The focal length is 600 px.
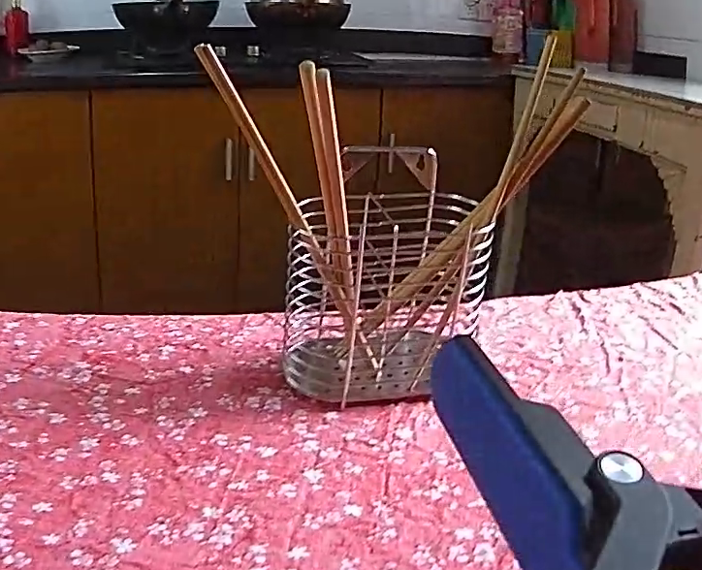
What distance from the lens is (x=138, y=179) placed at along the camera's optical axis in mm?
1425

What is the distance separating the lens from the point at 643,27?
1941 millimetres

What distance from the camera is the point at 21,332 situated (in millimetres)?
451

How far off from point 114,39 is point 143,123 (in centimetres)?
60.8

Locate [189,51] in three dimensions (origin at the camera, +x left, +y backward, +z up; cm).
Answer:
(44.1, -154.8, 65.6)

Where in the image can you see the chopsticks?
(333, 165)

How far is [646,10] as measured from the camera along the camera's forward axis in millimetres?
1906

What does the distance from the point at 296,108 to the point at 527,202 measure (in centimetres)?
71.0

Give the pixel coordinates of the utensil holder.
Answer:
(396,317)

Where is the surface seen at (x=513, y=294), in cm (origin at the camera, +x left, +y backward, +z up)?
(-49.3, -176.8, -4.1)

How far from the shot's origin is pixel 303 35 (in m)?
1.63

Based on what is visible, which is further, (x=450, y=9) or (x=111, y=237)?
(x=450, y=9)

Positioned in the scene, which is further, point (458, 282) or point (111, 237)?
point (111, 237)

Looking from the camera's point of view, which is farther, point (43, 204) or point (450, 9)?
point (450, 9)

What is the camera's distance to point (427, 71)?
64.01 inches

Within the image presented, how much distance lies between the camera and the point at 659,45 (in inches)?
74.14

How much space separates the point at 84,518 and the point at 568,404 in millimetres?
348

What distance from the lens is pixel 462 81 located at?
61.88 inches

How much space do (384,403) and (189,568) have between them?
19.6 cm
